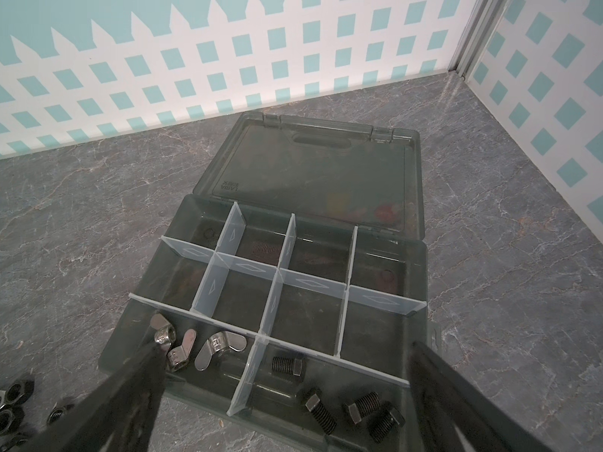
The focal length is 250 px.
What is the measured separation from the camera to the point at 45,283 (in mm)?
327

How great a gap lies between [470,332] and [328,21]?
0.473 m

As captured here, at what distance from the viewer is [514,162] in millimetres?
392

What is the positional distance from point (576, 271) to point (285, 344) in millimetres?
343

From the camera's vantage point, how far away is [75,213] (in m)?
0.380

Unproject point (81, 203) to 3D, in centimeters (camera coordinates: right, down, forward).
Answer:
(-36.0, -3.5, 38.9)

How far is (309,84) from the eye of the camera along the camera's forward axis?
1.670ft

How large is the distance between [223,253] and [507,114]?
0.540 metres

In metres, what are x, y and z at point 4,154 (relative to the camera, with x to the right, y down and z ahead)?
(-0.580, -0.129, 0.453)

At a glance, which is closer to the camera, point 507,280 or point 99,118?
point 507,280

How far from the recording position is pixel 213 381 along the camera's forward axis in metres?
0.270

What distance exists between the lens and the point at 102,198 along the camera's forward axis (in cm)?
39.2

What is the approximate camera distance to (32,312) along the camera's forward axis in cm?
30.9

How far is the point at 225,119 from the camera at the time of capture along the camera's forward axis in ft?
1.540

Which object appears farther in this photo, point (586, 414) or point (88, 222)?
point (88, 222)

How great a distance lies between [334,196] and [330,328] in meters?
0.171

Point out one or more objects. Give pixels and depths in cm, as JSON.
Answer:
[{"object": "dark grey plastic box", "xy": [421, 270], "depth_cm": 28.1}]

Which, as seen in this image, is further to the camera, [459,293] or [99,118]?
[99,118]
